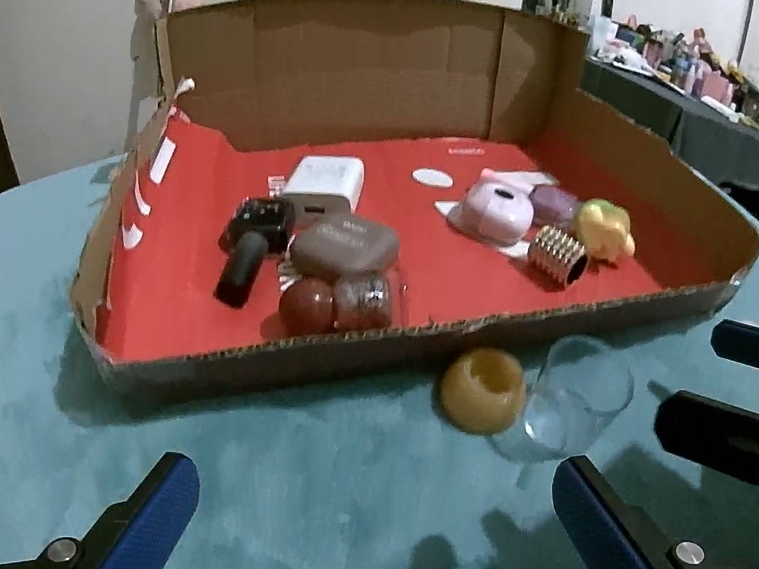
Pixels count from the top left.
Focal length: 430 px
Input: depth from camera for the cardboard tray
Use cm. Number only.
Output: 15.4
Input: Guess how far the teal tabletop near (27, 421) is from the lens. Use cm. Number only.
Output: 15.2
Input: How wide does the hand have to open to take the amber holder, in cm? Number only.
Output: 3.6
